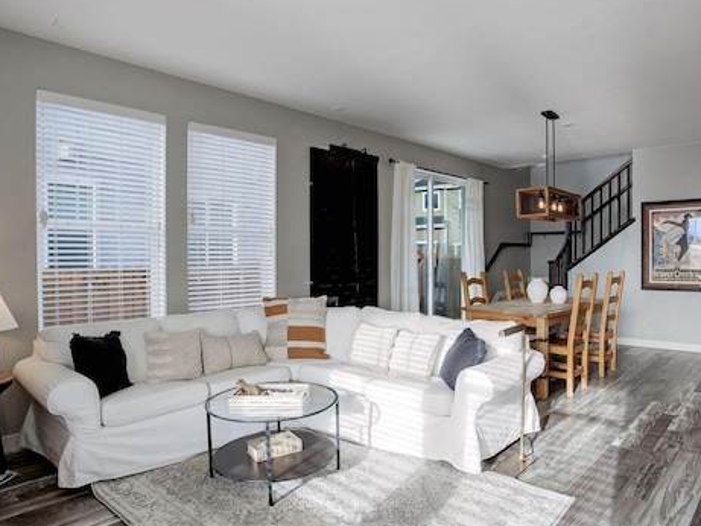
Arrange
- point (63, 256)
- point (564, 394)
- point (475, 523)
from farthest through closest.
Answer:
point (564, 394)
point (63, 256)
point (475, 523)

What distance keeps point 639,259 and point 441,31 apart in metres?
5.29

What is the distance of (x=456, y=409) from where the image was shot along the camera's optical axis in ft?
9.54

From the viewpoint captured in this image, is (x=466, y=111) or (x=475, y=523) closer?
(x=475, y=523)

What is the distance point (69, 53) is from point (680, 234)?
7.22 metres

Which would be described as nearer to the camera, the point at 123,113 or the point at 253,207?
the point at 123,113

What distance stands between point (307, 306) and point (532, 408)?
2007mm

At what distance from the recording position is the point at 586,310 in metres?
4.77

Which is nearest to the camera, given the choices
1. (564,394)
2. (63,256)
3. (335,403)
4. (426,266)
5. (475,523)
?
(475,523)

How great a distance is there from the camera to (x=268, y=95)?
4.70m

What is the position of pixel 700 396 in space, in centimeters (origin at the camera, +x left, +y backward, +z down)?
(-324, -432, 123)

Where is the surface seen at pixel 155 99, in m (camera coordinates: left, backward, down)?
(1.58, -4.15, -1.33)

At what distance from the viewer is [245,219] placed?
4.73 metres

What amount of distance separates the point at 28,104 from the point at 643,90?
16.2ft

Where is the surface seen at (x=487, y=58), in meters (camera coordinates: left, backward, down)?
(-1.04, -3.71, -1.54)

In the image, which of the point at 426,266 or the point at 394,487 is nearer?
the point at 394,487

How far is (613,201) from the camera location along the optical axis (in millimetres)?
7725

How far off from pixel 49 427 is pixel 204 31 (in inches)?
107

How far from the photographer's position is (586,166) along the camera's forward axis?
326 inches

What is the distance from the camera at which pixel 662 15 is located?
9.79 ft

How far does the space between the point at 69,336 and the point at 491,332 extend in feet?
9.36

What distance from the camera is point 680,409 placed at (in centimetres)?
393

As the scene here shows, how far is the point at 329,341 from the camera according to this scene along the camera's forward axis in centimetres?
417
